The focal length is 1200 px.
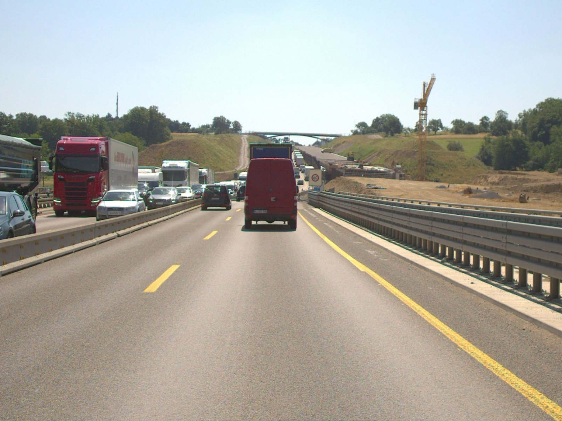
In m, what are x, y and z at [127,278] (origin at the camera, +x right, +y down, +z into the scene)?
(-2.57, 1.13, 20.17)

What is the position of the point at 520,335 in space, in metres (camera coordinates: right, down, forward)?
(2.55, 1.32, 12.77)

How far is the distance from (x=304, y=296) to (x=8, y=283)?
4907mm

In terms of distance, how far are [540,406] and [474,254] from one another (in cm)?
1467

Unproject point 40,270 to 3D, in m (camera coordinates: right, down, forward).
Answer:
(-4.36, 1.08, 21.86)

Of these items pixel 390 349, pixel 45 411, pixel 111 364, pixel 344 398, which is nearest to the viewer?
pixel 45 411

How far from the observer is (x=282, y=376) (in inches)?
390

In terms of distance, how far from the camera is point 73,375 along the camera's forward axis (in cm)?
981

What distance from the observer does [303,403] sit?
28.5 feet

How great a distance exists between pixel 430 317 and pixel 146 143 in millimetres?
61054

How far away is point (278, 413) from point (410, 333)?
4.81 meters

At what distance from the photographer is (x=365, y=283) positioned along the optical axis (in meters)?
19.7

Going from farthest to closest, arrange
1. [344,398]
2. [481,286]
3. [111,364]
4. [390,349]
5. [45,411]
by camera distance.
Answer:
[481,286]
[390,349]
[111,364]
[344,398]
[45,411]

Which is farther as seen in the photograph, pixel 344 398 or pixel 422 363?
pixel 422 363

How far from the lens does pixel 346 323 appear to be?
1380 cm

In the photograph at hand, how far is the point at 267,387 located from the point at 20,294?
855 centimetres

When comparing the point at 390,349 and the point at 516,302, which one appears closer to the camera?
the point at 390,349

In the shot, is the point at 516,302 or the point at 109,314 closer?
the point at 109,314

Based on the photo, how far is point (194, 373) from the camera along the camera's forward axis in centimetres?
1002

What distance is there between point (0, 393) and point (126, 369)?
1.40 meters

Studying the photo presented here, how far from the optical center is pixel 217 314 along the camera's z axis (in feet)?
48.9

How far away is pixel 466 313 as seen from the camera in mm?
15077

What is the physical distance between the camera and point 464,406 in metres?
8.66
